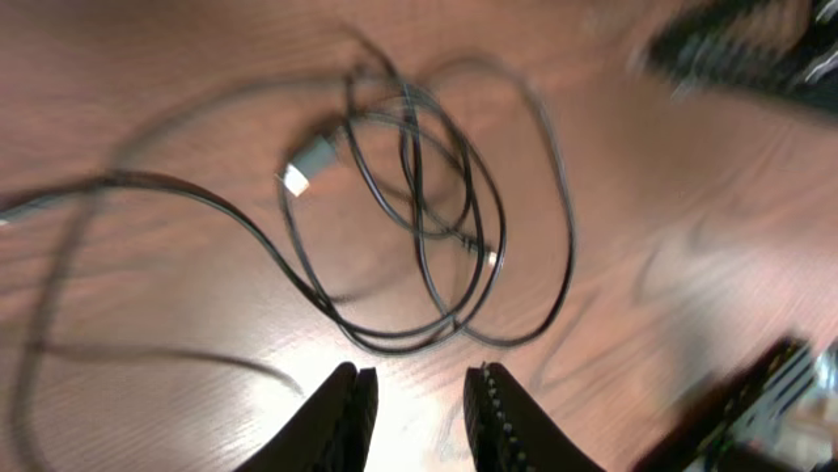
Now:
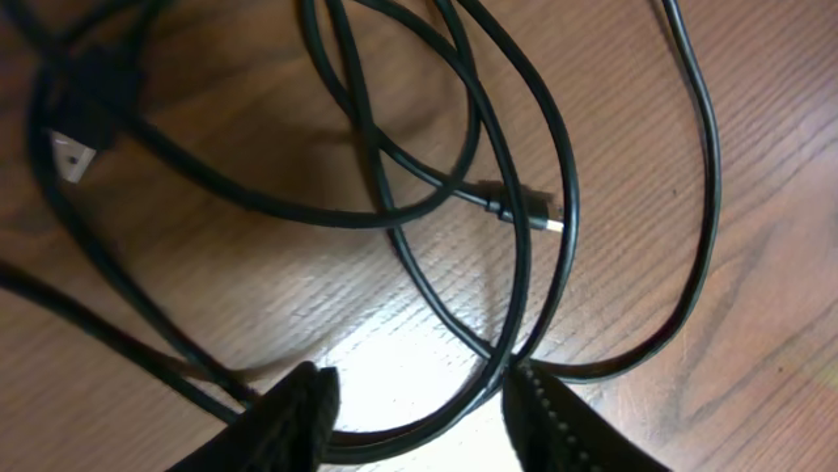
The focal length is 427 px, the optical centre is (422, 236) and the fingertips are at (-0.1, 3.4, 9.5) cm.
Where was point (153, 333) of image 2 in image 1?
[302, 270]
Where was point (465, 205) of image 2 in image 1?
[453, 243]
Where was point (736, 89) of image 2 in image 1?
[590, 215]
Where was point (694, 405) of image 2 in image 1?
[548, 379]
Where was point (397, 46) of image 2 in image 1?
[437, 162]
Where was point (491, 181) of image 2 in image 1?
[466, 234]
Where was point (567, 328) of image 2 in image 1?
[488, 317]
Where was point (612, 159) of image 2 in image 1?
[521, 240]
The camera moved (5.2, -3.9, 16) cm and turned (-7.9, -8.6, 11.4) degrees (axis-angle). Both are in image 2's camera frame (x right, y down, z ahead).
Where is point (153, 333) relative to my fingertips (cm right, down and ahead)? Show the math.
Same point in image 1: (302, 270)
Lens distortion: small
With the camera's turn undone = (302, 270) rotated by (7.9, 8.6, -11.4) degrees = (372, 227)
Disparity in x = 372 - 153 = 219 px
Pixels from centre = 372 - 422 = -50 px
Depth = (focal length × move right - pixels from centre × move ahead) / disparity = (427 × 5.2 - (-50) × 16) / 219 = (2220.4 - (-800)) / 219 = 3020.4 / 219 = 13.8 cm
Right of the camera = (x - centre x) × depth / focal length = (153 - 422) × 13.8 / 427 = -8.7 cm
Down from the camera = (y - centre y) × depth / focal length = (333 - 236) × 13.8 / 427 = 3.1 cm
Offset = (right, down, depth) - fingertips = (-8.7, 3.1, 13.8) - (-0.1, 3.4, 9.5) = (-8.6, -0.3, 4.3) cm
Would the fingertips close on that exact spot? no
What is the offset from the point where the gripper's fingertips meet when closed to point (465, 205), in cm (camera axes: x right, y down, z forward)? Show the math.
Same point in image 1: (453, 243)
Lens distortion: small
With the camera's turn undone = (453, 243) rotated by (7.9, 8.6, -11.4) degrees = (514, 171)
Disparity in x = 514 - 465 = 49 px
Pixels from centre = 514 - 422 = 92 px
Depth = (focal length × move right - pixels from centre × move ahead) / disparity = (427 × 5.2 - 92 × 16) / 49 = (2220.4 - 1472) / 49 = 748.4 / 49 = 15.3 cm
Right of the camera = (x - centre x) × depth / focal length = (465 - 422) × 15.3 / 427 = 1.5 cm
Down from the camera = (y - centre y) × depth / focal length = (205 - 236) × 15.3 / 427 = -1.1 cm
Offset = (right, down, depth) - fingertips = (1.5, -1.1, 15.3) - (-0.1, 3.4, 9.5) = (1.6, -4.5, 5.8) cm
Would the fingertips close on that exact spot? no
